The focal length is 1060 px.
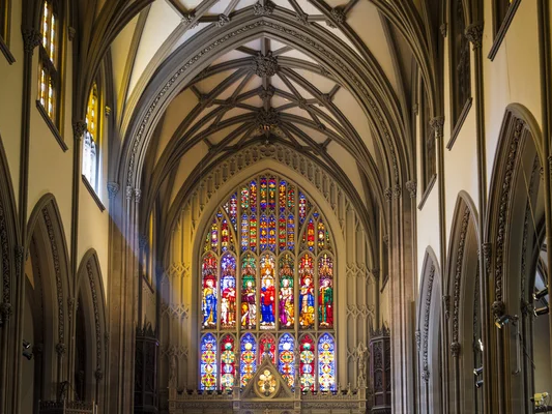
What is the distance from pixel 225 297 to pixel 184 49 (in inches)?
498

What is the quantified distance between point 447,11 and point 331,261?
711 inches

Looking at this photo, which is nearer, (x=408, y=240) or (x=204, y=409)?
(x=408, y=240)

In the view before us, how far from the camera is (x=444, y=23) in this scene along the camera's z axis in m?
22.4

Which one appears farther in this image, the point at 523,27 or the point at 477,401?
the point at 477,401

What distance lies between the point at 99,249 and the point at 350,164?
44.1 feet

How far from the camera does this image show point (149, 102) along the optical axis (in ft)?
92.6

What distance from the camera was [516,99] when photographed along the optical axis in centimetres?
1587

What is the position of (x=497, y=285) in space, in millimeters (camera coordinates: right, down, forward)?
(3702, 1306, 17785)

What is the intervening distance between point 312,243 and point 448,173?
17510mm

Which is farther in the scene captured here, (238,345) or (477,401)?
(238,345)

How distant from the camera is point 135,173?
94.1 feet

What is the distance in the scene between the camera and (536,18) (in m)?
14.5

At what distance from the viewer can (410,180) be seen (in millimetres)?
27393

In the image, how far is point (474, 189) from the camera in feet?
63.0

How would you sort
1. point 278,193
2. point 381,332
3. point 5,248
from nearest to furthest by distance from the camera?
point 5,248
point 381,332
point 278,193

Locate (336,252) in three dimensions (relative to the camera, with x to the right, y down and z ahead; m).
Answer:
(2.19, 1.65, 38.83)

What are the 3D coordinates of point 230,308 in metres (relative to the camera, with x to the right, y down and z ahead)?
(-1.65, 3.70, 38.52)

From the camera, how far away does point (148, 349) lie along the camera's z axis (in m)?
32.1

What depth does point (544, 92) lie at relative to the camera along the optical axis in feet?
45.9

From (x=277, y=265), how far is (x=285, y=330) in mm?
2438

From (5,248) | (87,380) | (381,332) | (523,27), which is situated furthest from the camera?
(381,332)

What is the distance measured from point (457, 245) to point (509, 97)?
532 cm
